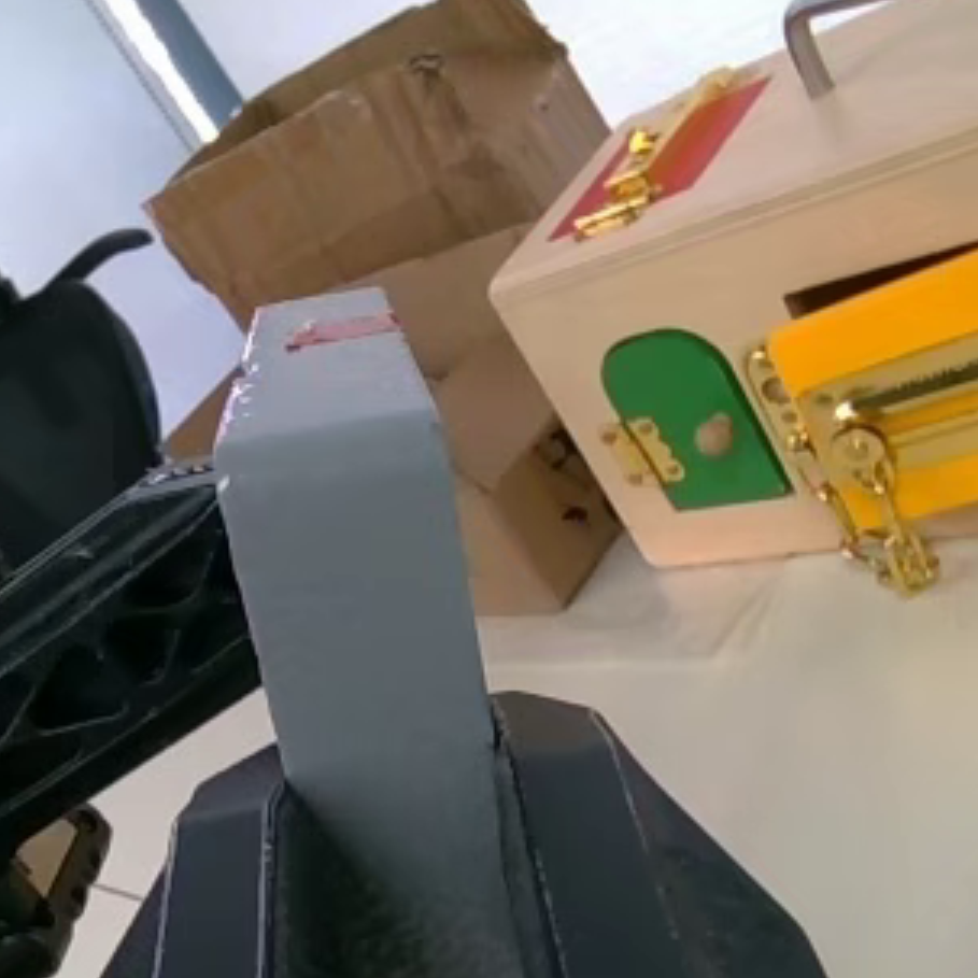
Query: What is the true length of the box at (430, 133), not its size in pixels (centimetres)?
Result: 19.9 cm
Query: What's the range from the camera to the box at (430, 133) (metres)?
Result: 0.541 m
